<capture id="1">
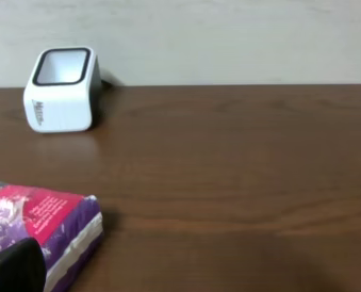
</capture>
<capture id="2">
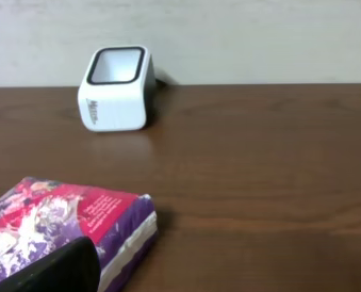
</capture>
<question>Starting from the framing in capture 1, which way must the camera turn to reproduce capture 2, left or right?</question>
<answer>Left</answer>
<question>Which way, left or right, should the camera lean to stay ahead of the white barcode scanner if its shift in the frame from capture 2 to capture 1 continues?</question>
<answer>Left</answer>
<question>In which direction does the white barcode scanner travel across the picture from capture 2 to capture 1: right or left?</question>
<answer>Left</answer>
